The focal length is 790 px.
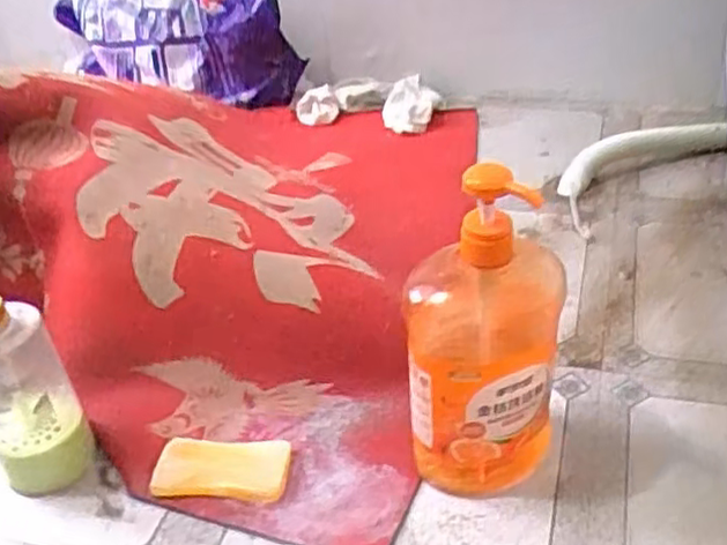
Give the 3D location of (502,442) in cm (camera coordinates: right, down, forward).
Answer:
(10.7, 13.2, 60.1)

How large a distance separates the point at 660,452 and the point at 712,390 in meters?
0.09

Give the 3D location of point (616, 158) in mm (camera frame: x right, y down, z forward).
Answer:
(330, -149, 1009)

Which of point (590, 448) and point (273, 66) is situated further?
point (273, 66)

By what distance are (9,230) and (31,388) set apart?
0.23m

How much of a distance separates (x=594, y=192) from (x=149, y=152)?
1.747 ft

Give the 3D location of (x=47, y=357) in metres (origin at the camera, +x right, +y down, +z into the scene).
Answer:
(-0.248, 0.067, 0.649)

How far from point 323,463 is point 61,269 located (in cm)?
34.2

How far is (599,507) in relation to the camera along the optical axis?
604 mm

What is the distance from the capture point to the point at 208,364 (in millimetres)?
757

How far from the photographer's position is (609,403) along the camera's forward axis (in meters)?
0.70

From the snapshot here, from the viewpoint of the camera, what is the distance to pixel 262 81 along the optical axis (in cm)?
128.5

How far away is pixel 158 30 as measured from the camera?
1.30 metres

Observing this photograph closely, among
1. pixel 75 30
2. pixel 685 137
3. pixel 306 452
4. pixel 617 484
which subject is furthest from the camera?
pixel 75 30

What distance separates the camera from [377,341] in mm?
735

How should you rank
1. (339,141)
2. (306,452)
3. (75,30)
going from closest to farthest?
(306,452) < (339,141) < (75,30)

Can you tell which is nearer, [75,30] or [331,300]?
[331,300]

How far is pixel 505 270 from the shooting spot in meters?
0.54

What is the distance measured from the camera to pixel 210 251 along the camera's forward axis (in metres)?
0.76

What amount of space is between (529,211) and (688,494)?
1.344 ft

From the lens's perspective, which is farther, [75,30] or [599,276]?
[75,30]

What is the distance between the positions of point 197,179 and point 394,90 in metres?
0.52

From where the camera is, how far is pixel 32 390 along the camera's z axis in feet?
2.12
